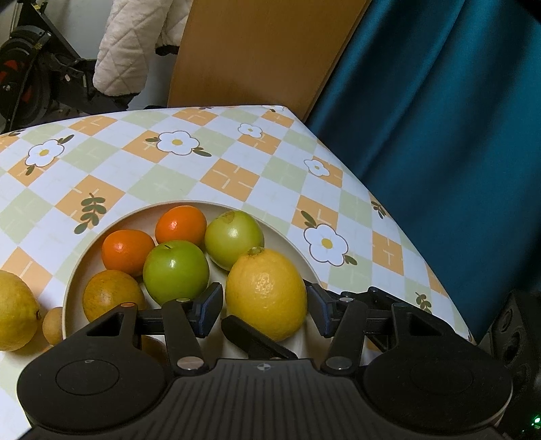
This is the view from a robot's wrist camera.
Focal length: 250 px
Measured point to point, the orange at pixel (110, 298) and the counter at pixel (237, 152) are 24.9 centimeters apart.
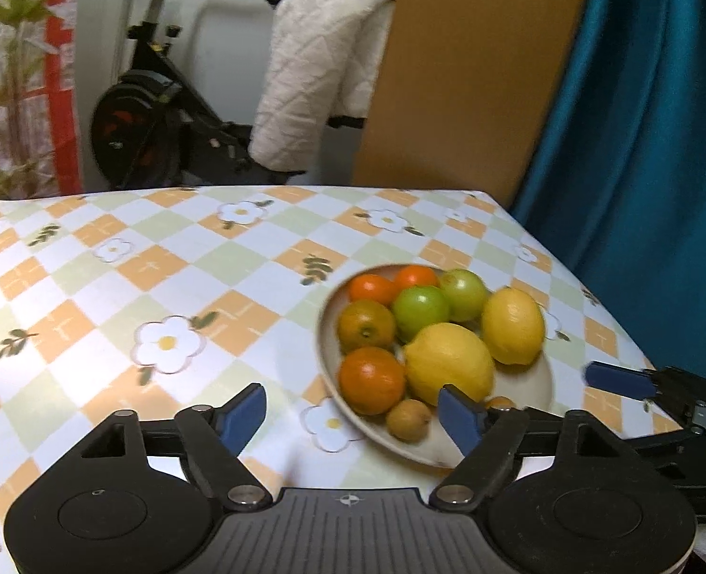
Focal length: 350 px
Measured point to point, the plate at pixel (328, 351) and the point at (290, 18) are 78.8 centimeters apart.
